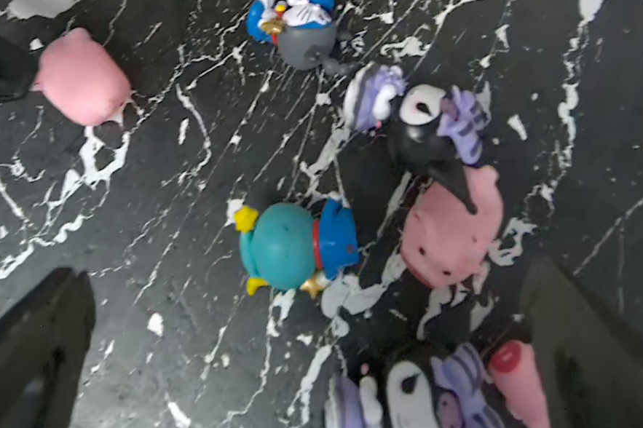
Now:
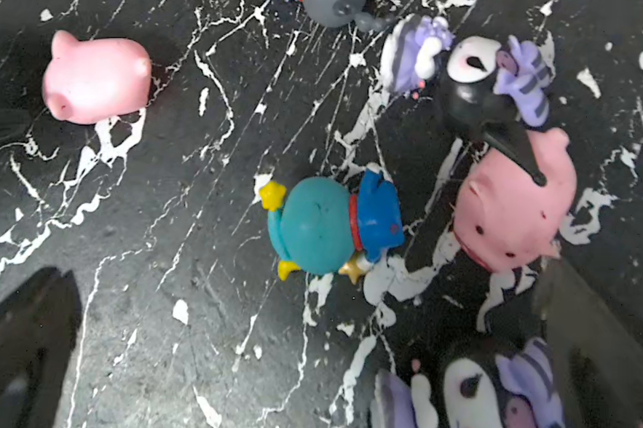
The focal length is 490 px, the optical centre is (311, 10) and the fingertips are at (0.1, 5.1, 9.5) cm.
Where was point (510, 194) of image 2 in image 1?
[448, 221]
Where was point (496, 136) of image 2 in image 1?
[438, 171]
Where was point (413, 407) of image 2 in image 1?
[361, 403]
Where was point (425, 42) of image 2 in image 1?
[382, 88]
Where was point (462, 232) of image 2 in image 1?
[407, 254]
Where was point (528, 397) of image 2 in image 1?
[456, 392]
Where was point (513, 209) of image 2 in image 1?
[450, 234]
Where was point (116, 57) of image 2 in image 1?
[104, 81]
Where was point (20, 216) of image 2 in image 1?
[4, 234]
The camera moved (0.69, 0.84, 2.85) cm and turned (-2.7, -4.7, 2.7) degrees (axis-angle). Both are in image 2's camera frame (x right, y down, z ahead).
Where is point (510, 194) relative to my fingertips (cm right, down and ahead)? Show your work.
In image 1: (448, 221)
Lens distortion: small, but non-square pixels can throw off triangulation
Estimated depth ~ 16.0 cm
Right of the camera ~ 6.5 cm
Down from the camera ~ 5.6 cm
From the fingertips = (right, down, depth) - fingertips = (6.5, 5.6, 16.0) - (0.1, 5.1, 9.5) = (6.4, 0.5, 6.5) cm
Is that point where the fingertips would close? no
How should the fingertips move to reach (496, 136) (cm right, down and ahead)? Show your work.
In image 1: (438, 171)
Lens distortion: small
Without the rotation = (438, 171) rotated by (2.7, 4.7, -2.7) degrees = (487, 142)
Disparity in x = 487 - 496 = -9 px, too small to triangulate
Estimated depth ~ 16.3 cm
Right of the camera ~ 6.2 cm
Down from the camera ~ 3.9 cm
From the fingertips = (right, down, depth) - fingertips = (6.2, 3.9, 16.3) - (0.1, 5.1, 9.5) = (6.1, -1.2, 6.8) cm
Is that point where the fingertips would close? no
